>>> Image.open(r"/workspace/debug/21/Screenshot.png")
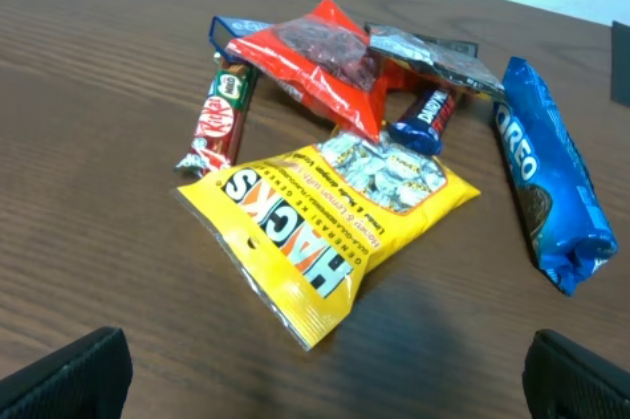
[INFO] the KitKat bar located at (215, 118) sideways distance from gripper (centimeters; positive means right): -7.2
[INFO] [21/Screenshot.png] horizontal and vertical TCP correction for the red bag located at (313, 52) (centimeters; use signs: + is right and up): -0.7, 3.4
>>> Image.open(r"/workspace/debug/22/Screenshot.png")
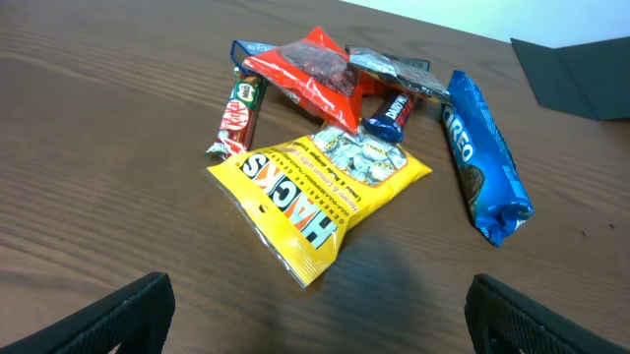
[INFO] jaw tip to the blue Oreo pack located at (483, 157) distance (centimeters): 23.6
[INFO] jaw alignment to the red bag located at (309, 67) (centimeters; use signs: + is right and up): -0.7, 3.4
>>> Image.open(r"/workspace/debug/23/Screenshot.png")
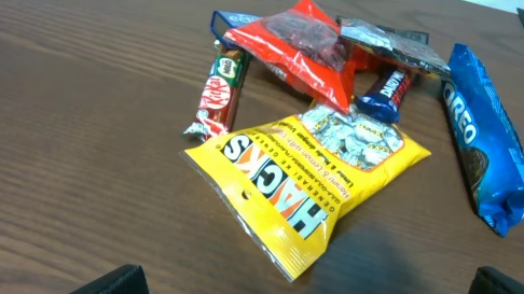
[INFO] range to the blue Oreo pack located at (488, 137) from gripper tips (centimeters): 23.7
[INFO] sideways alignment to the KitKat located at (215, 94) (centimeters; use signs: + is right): -7.3
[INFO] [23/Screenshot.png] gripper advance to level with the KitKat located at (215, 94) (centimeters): 20.9
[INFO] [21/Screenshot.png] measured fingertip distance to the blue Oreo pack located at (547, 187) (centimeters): 22.9
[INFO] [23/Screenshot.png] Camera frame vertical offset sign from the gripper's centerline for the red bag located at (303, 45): up
